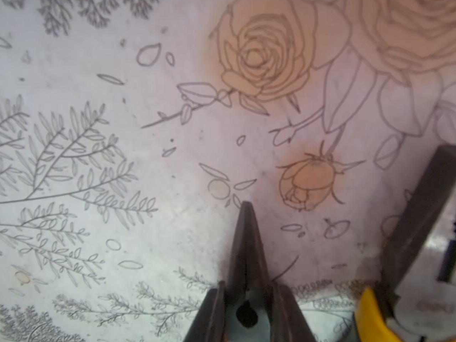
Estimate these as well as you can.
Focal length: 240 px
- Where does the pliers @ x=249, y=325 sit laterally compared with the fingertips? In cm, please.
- Should be 0.1 cm to the right.
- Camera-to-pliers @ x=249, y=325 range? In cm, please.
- Roughly 9.0 cm.
